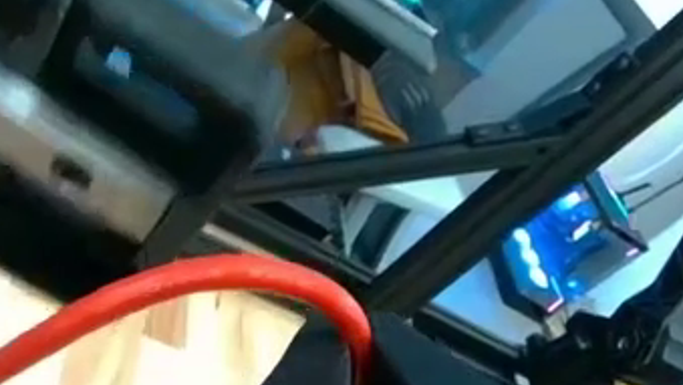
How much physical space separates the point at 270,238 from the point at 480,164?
0.183 metres

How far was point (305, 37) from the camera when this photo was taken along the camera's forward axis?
49.57 inches

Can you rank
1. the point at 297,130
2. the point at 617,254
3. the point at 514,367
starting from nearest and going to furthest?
the point at 514,367
the point at 297,130
the point at 617,254

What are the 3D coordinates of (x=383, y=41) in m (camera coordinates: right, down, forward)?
(0.047, -0.176, 0.785)

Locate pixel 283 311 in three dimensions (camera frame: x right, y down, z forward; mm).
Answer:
(-47, 94, 511)

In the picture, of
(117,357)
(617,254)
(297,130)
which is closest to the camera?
(117,357)

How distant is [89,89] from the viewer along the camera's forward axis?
0.095 metres

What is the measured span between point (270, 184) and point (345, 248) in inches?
7.44

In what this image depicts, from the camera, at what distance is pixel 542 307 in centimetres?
269.8

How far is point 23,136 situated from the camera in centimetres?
9.3

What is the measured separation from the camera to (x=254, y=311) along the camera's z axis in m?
0.490

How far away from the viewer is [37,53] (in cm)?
9.3

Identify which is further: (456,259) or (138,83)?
(456,259)

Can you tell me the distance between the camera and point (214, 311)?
1.514ft

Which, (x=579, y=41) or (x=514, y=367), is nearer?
(x=514, y=367)

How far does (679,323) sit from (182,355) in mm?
444

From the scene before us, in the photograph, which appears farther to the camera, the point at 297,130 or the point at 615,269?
the point at 615,269

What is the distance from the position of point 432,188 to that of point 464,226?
436mm

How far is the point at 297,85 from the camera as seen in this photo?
1.244 m

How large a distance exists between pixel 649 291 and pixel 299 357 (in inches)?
24.79

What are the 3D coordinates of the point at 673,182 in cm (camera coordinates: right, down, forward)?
(139.5, -3.7, 289.6)

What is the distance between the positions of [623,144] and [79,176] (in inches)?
15.92

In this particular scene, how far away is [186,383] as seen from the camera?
400 millimetres
